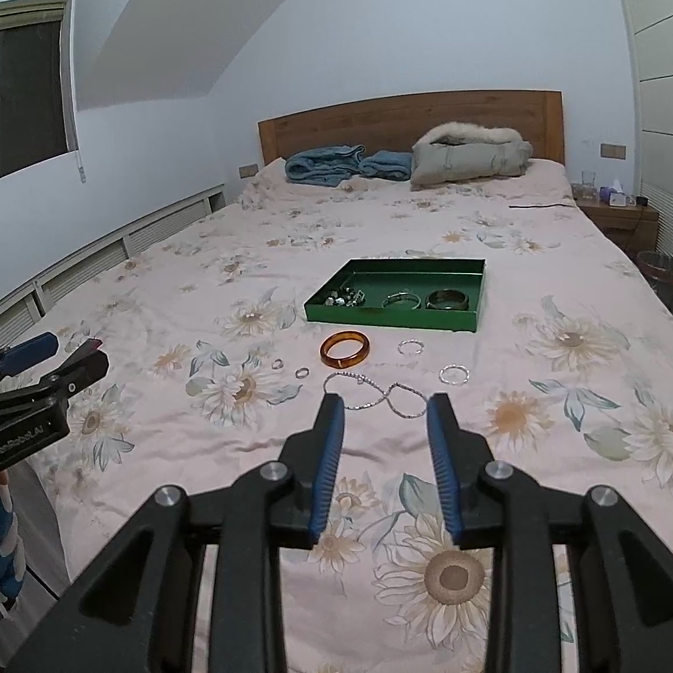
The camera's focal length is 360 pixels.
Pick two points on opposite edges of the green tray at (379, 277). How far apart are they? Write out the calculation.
Physical size: about 30.9 cm
Opposite edges: (319, 288), (479, 295)
Size in pixels = sqrt((479 - 319)^2 + (295 - 288)^2) = 160 px
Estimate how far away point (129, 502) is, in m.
0.298
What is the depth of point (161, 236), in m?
1.904
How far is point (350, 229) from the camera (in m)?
1.125
